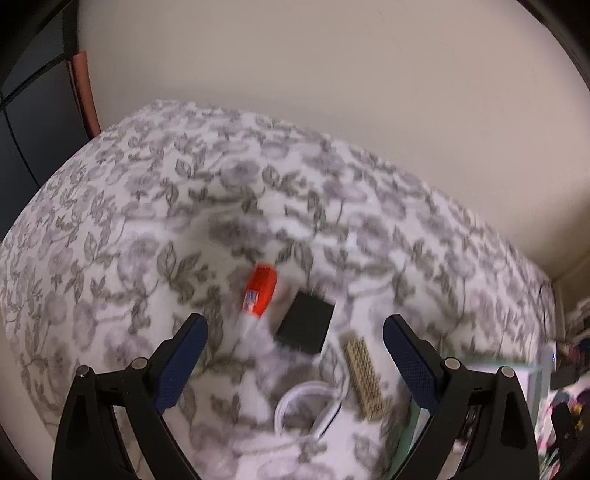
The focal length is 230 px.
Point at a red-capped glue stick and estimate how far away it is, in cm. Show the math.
Location: (260, 292)
Opposite edges: (243, 332), (269, 265)
Apparent size = sqrt((269 - 243)^2 + (332 - 265)^2) = 72 px
Actual size ≈ 6.8 cm
Distance from the camera = focal length * actual size / apparent size = 230 * 6.8 / 72 = 21.7 cm
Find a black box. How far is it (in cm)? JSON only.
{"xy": [305, 323], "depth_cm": 18.8}
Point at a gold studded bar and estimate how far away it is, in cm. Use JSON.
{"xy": [363, 375], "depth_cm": 18.1}
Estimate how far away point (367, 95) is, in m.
0.33
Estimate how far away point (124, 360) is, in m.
0.17
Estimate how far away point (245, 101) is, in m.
0.44
